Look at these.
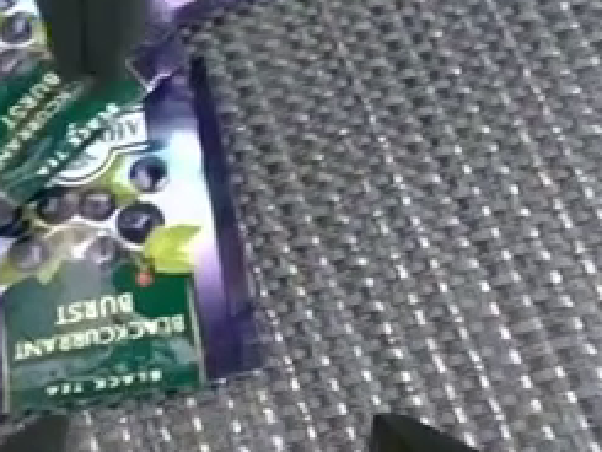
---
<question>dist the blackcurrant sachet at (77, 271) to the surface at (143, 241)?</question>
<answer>Around 1.6 cm.</answer>
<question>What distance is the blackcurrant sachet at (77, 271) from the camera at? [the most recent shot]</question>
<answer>It's roughly 17.2 cm from the lens.</answer>
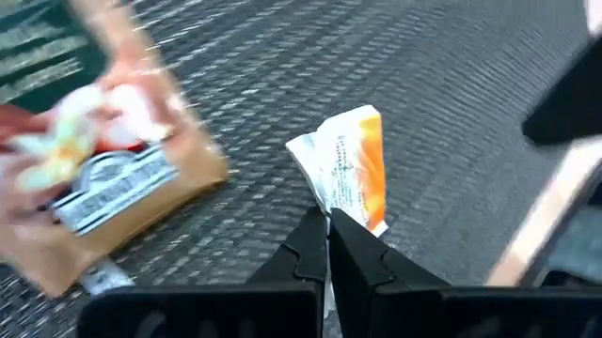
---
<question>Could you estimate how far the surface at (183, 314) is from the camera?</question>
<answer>Estimated at 3.4 cm.</answer>
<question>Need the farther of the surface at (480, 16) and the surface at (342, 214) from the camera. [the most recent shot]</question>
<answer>The surface at (480, 16), it's more distant.</answer>
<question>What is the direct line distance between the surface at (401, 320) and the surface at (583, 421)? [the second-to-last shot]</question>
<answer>Around 4.0 cm.</answer>
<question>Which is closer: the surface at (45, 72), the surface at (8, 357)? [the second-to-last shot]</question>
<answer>Closer: the surface at (8, 357)</answer>
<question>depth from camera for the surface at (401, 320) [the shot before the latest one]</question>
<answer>Somewhere near 17.4 cm.</answer>
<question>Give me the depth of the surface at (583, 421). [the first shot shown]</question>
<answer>Somewhere near 16.6 cm.</answer>
